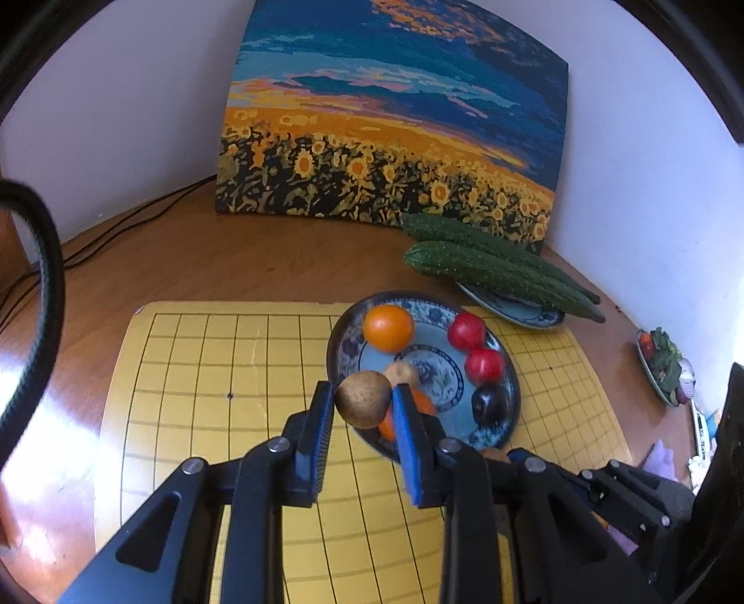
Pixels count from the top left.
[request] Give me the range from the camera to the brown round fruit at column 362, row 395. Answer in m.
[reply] approximately 0.11 metres
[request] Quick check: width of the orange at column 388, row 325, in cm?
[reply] approximately 3 centimetres
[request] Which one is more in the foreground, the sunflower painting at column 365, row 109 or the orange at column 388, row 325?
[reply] the orange
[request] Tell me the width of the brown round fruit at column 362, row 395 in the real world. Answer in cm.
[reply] approximately 2 centimetres
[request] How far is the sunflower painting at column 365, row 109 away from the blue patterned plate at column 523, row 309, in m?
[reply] approximately 0.29 metres
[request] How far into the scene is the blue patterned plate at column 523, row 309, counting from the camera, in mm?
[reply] approximately 279 millimetres
